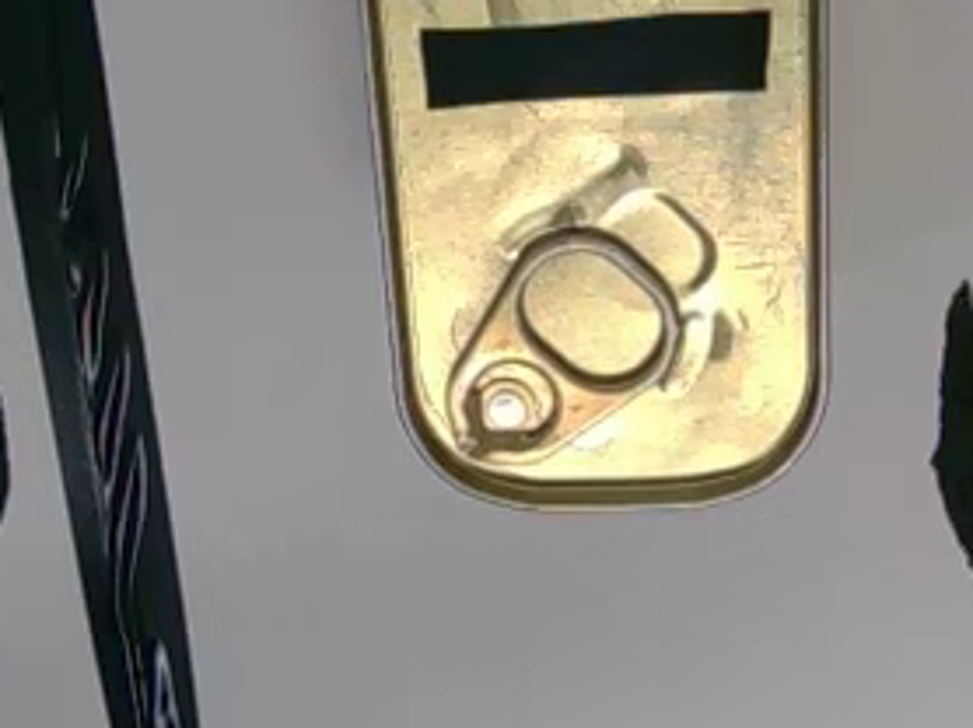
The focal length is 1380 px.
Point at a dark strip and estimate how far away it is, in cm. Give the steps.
Pixel: (663, 50)
Endpoints: (426, 68), (769, 49)
Apparent size = √((769 - 426)² + (68 - 49)²) = 344 px
Actual size ≈ 4.2 cm
Depth = focal length × actual size / apparent size = 1380 × 4.2 / 344 = 16.8 cm
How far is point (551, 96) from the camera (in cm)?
17.2
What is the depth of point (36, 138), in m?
0.223
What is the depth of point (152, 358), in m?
0.233
